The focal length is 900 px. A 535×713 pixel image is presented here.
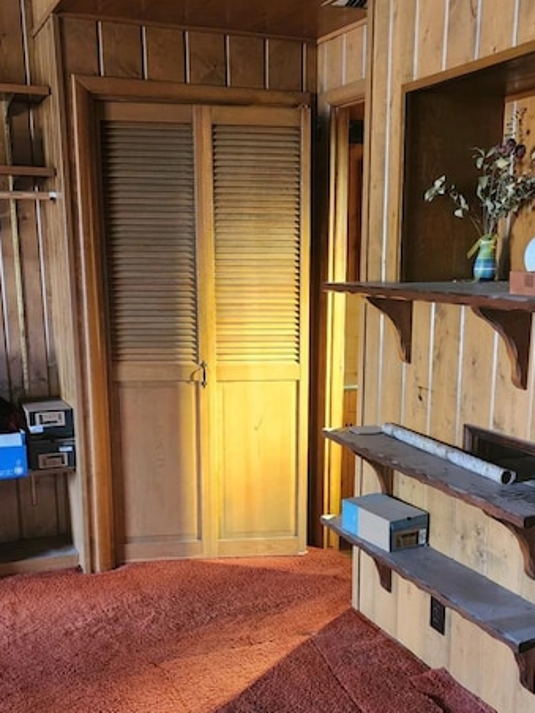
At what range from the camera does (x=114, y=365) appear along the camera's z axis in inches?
158

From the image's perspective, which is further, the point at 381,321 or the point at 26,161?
the point at 26,161

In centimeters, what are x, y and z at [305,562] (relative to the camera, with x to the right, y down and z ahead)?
(18, 97, 413)

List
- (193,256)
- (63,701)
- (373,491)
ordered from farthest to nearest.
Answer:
(193,256), (373,491), (63,701)

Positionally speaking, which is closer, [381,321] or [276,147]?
[381,321]

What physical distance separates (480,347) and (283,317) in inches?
61.3

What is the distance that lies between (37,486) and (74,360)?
76 centimetres

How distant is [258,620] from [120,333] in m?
1.41

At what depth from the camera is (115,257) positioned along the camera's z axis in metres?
3.97

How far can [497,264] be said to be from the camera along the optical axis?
2.78 meters

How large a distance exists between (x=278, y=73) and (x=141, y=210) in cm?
86

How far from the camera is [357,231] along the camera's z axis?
501 centimetres

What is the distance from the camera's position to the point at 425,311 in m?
2.99

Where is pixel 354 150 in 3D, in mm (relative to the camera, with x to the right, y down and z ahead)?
(477, -1112, 5073)

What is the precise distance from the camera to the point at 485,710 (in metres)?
2.66

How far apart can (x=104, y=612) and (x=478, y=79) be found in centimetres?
238

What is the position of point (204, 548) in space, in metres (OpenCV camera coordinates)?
(-0.30, 0.91, 4.16)

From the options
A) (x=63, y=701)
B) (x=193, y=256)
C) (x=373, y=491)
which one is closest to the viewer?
(x=63, y=701)

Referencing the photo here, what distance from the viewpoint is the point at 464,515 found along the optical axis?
2809 mm

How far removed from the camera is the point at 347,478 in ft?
15.5

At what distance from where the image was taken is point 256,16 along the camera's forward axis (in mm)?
3714

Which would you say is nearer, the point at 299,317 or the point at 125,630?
the point at 125,630

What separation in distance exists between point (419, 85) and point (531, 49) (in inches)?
21.7
